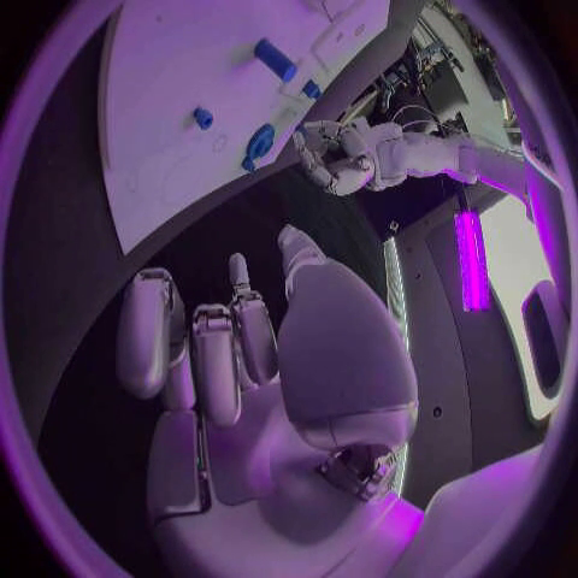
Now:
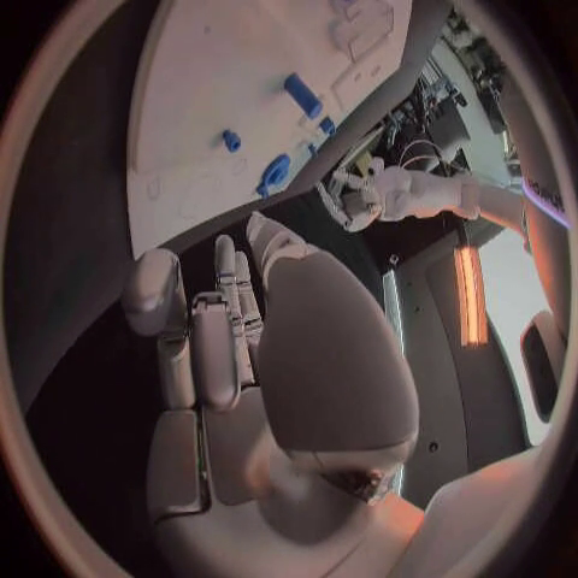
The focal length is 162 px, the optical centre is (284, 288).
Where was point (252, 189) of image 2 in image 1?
[237, 165]
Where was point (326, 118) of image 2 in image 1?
[309, 82]
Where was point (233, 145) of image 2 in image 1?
[204, 122]
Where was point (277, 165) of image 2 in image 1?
[260, 136]
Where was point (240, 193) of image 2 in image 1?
[224, 170]
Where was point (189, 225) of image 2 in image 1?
[175, 210]
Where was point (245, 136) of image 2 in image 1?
[217, 111]
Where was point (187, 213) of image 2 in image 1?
[170, 199]
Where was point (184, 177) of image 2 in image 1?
[162, 164]
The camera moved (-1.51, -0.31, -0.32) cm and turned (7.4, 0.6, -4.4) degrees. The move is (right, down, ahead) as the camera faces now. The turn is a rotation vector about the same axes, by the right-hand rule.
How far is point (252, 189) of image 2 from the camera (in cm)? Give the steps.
Match in image 1: (237, 165)
Lens distortion: too large to triangulate
Estimated depth ~ 27.6 cm
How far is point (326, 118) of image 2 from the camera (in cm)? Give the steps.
Match in image 1: (309, 82)
Lens distortion: too large to triangulate
Estimated depth ~ 21.4 cm
